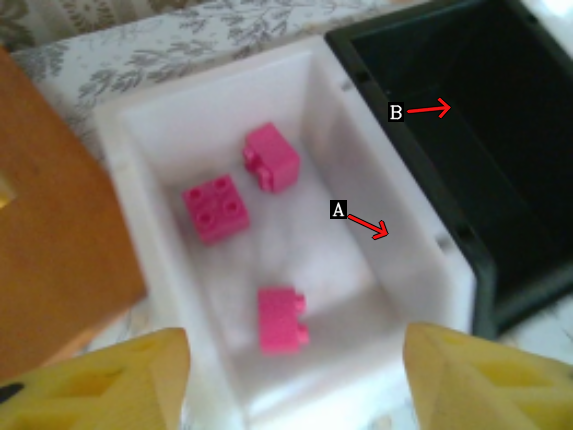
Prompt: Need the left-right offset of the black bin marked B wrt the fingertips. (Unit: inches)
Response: Roughly 4.6in to the right for the black bin marked B.

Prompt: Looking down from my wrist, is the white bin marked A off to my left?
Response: no

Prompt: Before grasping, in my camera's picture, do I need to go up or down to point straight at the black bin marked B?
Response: Up, in its own frame.

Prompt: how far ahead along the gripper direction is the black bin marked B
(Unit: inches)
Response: About 8.0in, forward only.

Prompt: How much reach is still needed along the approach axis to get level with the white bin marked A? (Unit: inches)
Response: About 3.6in along the axis.

